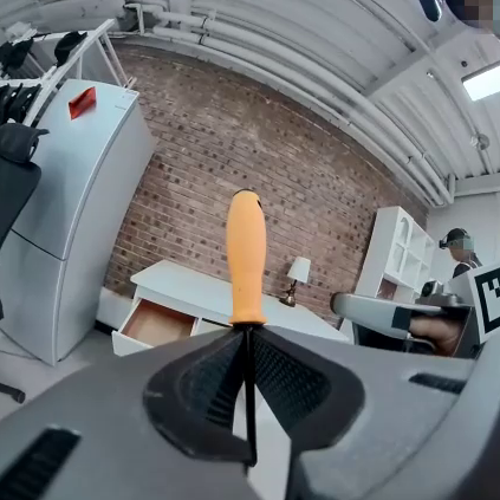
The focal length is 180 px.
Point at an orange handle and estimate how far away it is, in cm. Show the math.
Location: (246, 225)
Edges: (246, 190), (246, 323)
Apparent span = 323 − 190 = 133 px
Real span ≈ 8.7 cm
Depth = focal length × real span / apparent span = 180 × 8.7 / 133 = 11.8 cm
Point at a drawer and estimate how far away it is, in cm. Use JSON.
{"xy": [151, 326], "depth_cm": 78.1}
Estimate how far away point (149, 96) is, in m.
1.17
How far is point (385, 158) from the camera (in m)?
1.69
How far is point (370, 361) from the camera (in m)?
0.05
